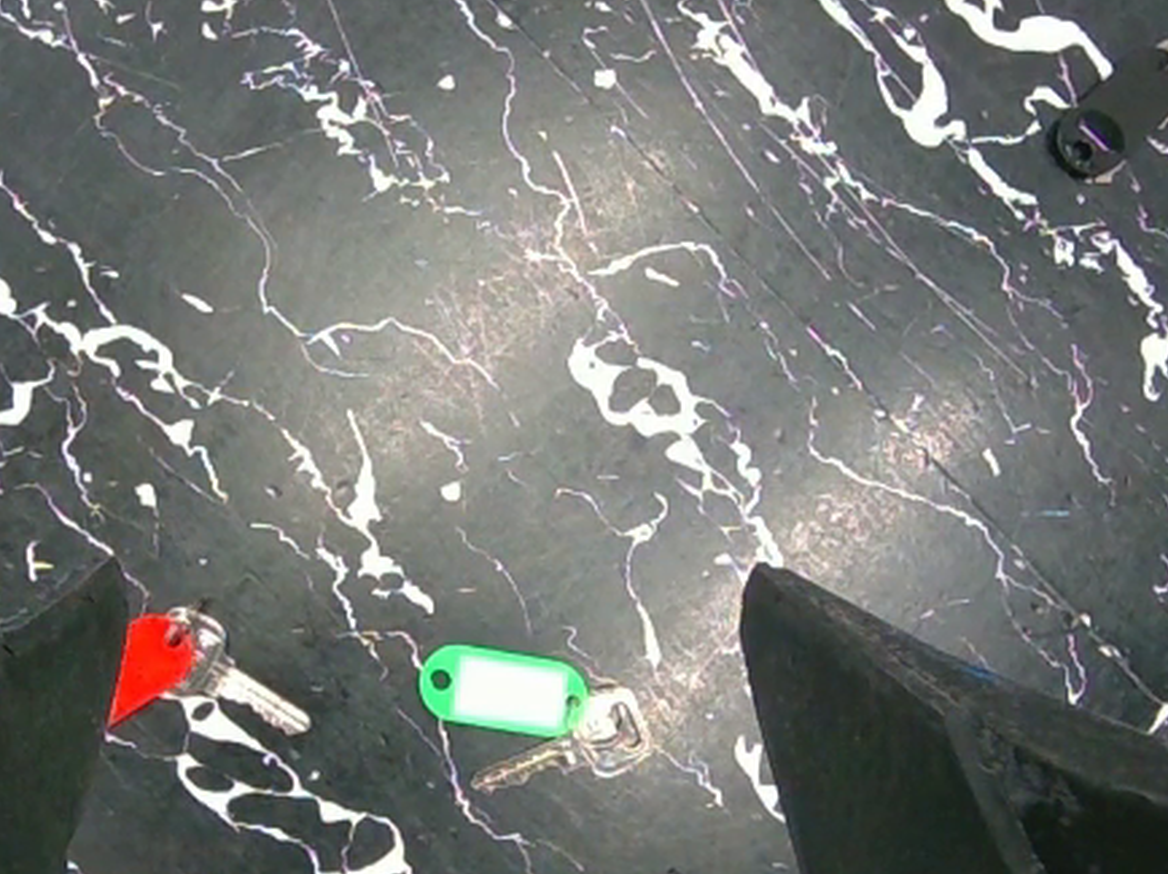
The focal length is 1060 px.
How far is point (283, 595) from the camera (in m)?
0.312
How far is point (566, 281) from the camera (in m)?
0.321
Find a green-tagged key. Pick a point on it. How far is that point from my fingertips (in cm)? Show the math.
Where the fingertips would meet: pixel (432, 589), depth ≈ 14.9 cm
Green-tagged key: pixel (475, 687), depth ≈ 30.6 cm
Forward = object depth - fingertip depth = 30.6 - 14.9 = 15.7 cm
Right of the fingertips ≈ 1.0 cm
Down from the fingertips ≈ 4.8 cm
Distance = sqrt(forward^2 + right^2 + down^2) = sqrt(15.7^2 + 1.0^2 + 4.8^2) = 16.4 cm
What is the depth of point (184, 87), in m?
0.325
